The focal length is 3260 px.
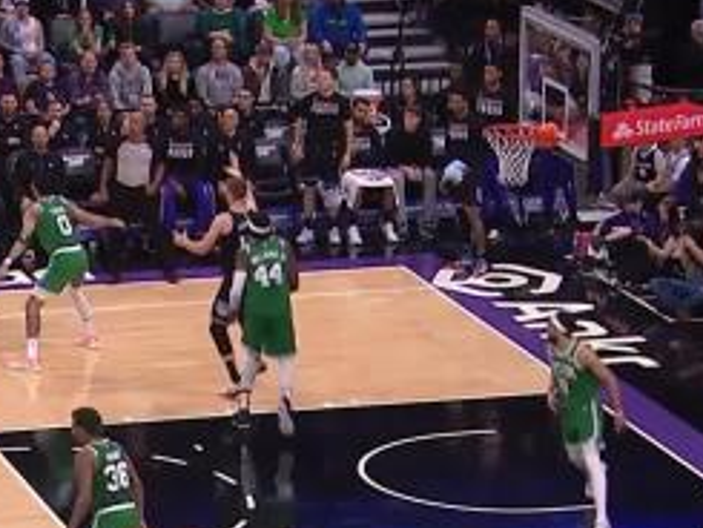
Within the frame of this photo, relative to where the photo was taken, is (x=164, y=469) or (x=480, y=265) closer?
(x=164, y=469)

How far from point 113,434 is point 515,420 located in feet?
11.2

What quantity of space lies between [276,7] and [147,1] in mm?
1452

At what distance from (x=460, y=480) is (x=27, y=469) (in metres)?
3.41

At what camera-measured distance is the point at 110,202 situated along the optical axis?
108 ft

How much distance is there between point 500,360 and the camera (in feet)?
95.8

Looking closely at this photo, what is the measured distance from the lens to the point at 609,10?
34175 mm

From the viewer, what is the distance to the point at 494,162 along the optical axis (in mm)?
33712

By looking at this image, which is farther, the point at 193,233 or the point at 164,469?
the point at 193,233

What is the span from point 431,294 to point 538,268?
1.54 meters

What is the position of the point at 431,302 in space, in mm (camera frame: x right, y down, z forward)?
(771, 373, 31332)

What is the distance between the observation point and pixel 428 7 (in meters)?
38.8

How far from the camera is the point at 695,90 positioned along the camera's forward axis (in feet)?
120

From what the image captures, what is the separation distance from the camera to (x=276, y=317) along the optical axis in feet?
84.7

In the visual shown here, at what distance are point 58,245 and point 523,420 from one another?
427 centimetres

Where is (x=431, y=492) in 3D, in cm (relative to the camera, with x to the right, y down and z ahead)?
(62, 177, 2530)

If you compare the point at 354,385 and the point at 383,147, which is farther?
the point at 383,147

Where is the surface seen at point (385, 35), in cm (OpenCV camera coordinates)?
(41, -271, 3885)

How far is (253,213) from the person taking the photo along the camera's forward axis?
85.7ft

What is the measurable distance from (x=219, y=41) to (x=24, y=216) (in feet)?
17.7

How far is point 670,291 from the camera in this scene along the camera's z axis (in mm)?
30602
